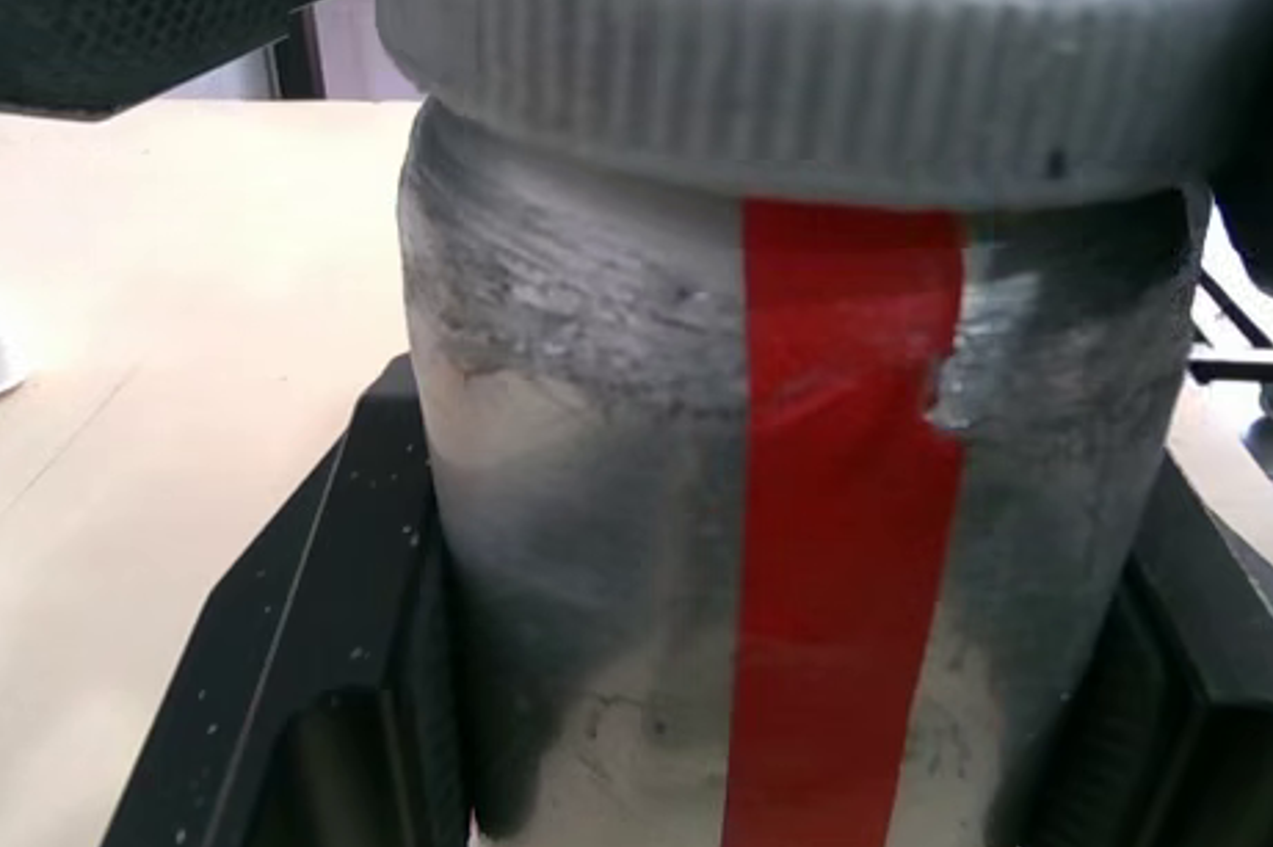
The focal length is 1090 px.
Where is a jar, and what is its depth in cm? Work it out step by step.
Location: (807, 542)
Endpoints: (418, 383), (1177, 383)
Span in pixels = 1177 - 418 = 759 px
Physical span: about 4.2 cm
Depth = focal length * physical span / span in pixels = 1090 * 4.2 / 759 = 6.0 cm
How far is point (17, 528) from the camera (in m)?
0.308
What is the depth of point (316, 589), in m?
0.062
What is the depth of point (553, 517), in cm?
5.7
